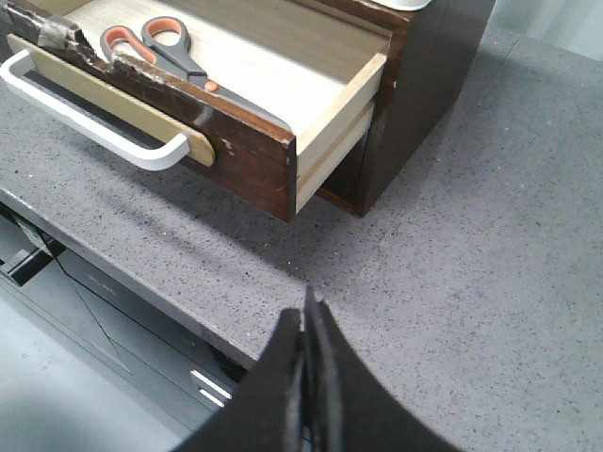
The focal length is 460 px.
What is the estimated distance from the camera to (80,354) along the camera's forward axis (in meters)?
1.240

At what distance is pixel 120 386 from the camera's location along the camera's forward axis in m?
1.192

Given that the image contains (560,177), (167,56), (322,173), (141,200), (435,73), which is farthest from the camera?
(560,177)

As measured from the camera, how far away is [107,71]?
0.308m

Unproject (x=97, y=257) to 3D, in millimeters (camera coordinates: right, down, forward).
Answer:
(-188, 40, 435)

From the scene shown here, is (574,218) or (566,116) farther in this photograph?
(566,116)

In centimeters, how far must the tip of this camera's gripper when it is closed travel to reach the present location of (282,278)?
30.2

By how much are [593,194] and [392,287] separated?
0.261 metres

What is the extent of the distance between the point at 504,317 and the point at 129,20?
0.436 metres

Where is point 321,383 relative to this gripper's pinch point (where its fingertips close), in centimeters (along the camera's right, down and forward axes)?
(0.1, -0.3, -3.6)

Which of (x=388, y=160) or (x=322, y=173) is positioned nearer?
(x=322, y=173)

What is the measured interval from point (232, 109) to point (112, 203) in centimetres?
24.7

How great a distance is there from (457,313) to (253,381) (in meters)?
0.360

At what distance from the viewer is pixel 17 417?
3.730 feet

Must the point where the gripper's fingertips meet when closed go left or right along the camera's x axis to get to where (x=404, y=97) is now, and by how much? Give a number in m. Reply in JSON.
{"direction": "right", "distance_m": 0.082}

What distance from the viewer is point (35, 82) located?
1.293 feet

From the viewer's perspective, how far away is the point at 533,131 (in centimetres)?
56.1

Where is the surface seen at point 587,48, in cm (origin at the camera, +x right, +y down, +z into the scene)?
(41.1, -23.7, 66.5)

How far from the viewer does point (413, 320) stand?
15.66 inches

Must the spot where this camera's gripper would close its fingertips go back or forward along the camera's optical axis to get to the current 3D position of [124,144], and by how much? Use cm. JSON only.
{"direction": "forward", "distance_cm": 17.9}

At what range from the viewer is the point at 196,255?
0.428 meters

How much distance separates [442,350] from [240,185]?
21.6 cm

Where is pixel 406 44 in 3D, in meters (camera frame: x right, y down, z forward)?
(0.073, -0.115, 0.314)

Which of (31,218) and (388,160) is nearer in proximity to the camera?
(388,160)

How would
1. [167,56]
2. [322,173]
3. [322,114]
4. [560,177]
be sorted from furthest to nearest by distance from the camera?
[560,177], [167,56], [322,173], [322,114]

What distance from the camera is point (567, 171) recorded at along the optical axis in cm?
52.0

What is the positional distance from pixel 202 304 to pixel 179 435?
88.6 cm
